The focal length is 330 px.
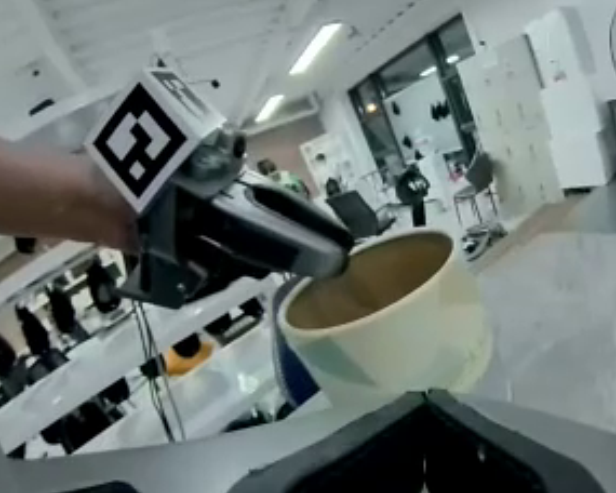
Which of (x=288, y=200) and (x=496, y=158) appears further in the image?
(x=496, y=158)

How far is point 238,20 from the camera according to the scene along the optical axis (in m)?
2.881

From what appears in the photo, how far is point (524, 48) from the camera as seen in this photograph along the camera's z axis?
2275 mm

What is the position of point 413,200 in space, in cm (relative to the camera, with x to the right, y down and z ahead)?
(50.0, -22.7, 151.2)

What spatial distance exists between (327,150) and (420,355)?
16.685 feet

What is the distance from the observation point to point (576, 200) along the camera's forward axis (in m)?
2.310

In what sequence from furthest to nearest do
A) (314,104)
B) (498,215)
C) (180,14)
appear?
(314,104) > (498,215) > (180,14)

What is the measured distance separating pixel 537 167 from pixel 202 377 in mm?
3359

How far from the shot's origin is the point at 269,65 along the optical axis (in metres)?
3.948

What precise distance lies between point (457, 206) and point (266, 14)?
3.012 meters

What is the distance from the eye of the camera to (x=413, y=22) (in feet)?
12.273

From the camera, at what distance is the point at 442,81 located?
414.6 centimetres

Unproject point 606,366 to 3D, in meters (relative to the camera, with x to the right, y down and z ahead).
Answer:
(0.295, 0.134, 0.233)

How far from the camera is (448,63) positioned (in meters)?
4.001

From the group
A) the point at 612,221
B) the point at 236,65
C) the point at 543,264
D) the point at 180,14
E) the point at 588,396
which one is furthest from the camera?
the point at 236,65

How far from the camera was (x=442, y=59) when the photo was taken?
4.036 meters

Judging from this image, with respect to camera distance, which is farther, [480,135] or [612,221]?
[480,135]

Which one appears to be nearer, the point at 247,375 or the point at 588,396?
the point at 588,396

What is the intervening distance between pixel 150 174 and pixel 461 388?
10.55 inches

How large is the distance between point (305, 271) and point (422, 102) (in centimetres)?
517.4

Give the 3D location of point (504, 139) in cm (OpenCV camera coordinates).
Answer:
(204.0, -118.2, 295.5)

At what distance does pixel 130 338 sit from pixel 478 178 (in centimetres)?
334.4

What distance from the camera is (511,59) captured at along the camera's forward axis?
2452mm
